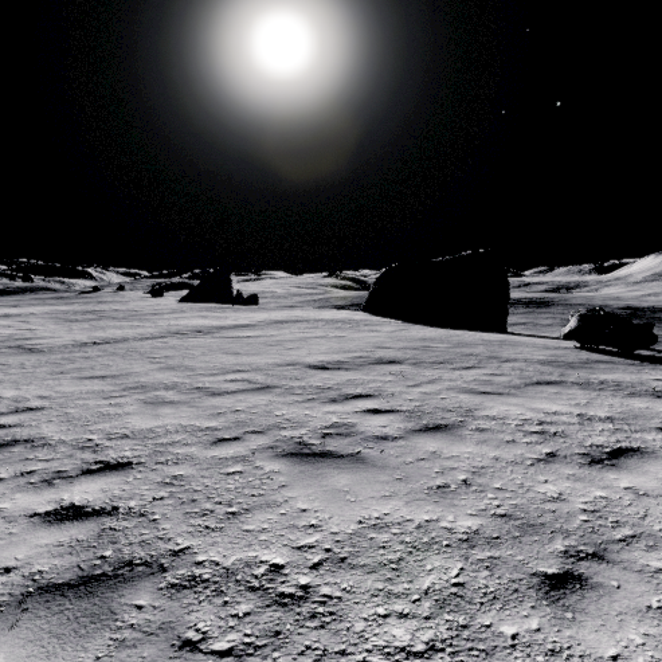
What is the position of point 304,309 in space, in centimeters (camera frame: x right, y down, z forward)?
(-215, -164, 3672)

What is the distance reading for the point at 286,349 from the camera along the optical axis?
14.3 meters

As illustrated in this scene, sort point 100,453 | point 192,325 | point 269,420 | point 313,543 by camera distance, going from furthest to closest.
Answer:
point 192,325
point 269,420
point 100,453
point 313,543

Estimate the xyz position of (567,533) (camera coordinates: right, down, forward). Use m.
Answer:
(1.84, 1.58, 3.14)

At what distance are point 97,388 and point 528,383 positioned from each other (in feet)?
29.7

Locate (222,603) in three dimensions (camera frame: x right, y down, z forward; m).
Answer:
(-0.66, 1.69, 2.61)

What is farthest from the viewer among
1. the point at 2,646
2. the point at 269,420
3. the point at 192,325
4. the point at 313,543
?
the point at 192,325

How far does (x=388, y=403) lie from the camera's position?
7.07 m

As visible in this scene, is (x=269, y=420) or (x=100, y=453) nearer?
(x=100, y=453)

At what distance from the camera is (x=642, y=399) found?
279 inches

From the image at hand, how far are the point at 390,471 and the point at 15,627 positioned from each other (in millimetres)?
3090

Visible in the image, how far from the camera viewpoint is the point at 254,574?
113 inches

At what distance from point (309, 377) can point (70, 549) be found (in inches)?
253

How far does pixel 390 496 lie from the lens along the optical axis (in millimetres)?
3866

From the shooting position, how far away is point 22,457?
5.37m

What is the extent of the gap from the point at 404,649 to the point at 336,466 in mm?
2421

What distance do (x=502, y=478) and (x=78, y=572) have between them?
3.64 m

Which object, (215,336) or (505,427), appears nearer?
(505,427)

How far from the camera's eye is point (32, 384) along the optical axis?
10284 millimetres

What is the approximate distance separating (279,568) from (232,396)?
5426 mm

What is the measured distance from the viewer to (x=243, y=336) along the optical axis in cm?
1861

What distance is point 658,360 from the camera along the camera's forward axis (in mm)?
11909

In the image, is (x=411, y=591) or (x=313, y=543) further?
(x=313, y=543)
